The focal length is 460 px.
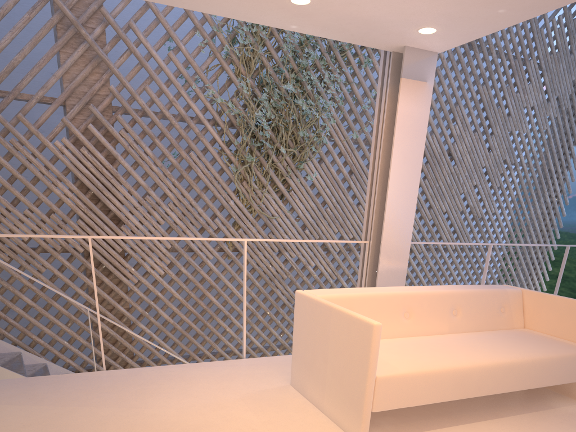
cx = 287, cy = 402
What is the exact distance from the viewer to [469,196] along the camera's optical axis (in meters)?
4.18

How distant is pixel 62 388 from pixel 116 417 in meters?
0.33

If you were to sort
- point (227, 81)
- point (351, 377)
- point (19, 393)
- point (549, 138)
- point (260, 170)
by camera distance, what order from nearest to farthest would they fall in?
point (351, 377), point (19, 393), point (227, 81), point (260, 170), point (549, 138)

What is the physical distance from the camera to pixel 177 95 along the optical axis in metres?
2.79

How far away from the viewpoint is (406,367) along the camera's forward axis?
132 cm

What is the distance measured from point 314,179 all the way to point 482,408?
2449mm

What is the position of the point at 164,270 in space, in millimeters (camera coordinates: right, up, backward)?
(-822, 873, -3080)

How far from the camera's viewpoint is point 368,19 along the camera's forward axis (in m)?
1.46

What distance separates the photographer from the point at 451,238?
13.9ft

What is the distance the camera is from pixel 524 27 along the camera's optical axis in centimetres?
381

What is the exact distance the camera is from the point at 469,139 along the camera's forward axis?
12.9ft

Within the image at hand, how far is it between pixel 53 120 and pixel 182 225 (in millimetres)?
1775

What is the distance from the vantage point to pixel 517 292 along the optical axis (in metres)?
1.85

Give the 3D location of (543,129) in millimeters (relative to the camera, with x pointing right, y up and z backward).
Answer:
(2393, 2555, -4332)

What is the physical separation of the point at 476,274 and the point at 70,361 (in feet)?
12.4

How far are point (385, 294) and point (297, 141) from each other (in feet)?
7.08

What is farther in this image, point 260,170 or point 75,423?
point 260,170

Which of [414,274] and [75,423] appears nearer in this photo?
[75,423]

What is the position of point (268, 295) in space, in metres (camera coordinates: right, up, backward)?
(-0.15, 0.81, -3.52)

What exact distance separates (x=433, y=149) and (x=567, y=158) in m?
1.86

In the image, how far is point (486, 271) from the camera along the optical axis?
7.71ft

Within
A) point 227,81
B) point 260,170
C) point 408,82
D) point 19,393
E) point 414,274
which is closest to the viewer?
point 19,393
